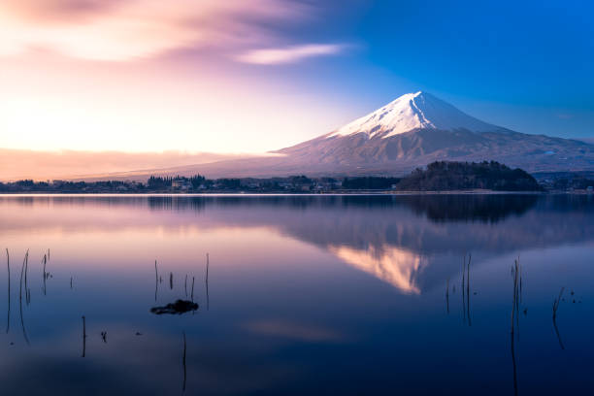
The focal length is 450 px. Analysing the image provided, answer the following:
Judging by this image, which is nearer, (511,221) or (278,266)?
(278,266)

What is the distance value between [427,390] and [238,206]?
2830 inches

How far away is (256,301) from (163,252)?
42.4 feet

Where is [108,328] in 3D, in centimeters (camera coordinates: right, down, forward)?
(-513, 355, 1216)

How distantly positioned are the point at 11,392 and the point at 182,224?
35.9 m

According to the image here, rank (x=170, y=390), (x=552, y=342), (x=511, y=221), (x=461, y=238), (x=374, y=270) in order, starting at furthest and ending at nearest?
(x=511, y=221) > (x=461, y=238) > (x=374, y=270) > (x=552, y=342) > (x=170, y=390)

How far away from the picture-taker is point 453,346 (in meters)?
10.9

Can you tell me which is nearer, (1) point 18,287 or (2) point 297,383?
(2) point 297,383

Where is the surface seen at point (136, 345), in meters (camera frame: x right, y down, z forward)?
(-3.92, 3.59, 10.93)

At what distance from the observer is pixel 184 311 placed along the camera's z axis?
537 inches

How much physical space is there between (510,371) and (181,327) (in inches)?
319

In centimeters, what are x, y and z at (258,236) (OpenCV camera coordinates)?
(-297, 297, 3466)

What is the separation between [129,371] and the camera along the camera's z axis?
9500 millimetres

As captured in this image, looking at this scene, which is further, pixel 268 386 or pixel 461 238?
pixel 461 238

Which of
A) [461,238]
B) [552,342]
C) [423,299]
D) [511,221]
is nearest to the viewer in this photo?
[552,342]

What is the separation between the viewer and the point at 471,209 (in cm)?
6406

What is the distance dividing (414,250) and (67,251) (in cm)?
2087

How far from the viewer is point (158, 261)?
23.5 metres

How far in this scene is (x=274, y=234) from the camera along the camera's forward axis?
36000mm

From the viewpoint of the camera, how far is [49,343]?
36.3 ft

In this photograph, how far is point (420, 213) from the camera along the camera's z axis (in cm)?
5841

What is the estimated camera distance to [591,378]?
9.18m

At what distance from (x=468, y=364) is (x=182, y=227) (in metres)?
34.4
